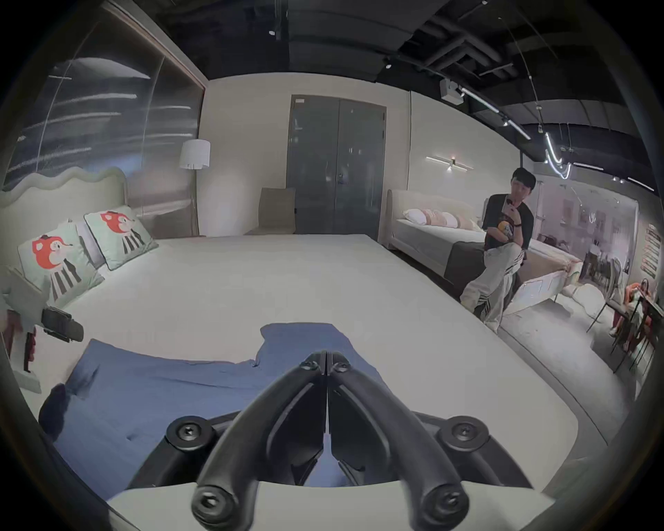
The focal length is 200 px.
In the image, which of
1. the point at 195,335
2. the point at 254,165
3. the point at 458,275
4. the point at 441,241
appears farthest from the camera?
the point at 254,165

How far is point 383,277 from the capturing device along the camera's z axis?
0.699 metres

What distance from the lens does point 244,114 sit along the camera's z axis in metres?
2.059

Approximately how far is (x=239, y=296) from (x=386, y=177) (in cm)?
289.1

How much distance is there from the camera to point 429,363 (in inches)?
12.51

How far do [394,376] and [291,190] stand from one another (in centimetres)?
191.2

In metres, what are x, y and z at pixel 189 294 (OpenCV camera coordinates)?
(-0.426, 0.083, 0.484)

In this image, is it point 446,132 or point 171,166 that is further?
point 446,132

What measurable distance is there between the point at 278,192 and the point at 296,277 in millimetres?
1501

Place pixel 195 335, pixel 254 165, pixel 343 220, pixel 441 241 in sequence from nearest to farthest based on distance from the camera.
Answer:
pixel 195 335, pixel 441 241, pixel 254 165, pixel 343 220

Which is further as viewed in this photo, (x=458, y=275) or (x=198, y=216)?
(x=198, y=216)

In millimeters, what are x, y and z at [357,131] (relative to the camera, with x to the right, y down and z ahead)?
(376, -1980, 2438)

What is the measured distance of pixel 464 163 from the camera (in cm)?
280.8

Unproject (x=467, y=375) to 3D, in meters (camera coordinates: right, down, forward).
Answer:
(0.258, 0.207, 0.280)

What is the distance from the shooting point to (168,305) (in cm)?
41.5

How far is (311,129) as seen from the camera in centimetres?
233.0

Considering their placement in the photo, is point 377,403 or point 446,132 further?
point 446,132

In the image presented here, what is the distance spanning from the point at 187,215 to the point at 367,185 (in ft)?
8.503

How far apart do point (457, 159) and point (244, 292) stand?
3924 millimetres

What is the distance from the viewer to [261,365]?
298mm

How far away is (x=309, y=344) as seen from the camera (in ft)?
1.183

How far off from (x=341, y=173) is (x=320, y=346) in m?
2.732

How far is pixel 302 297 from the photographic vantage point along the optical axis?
535 mm
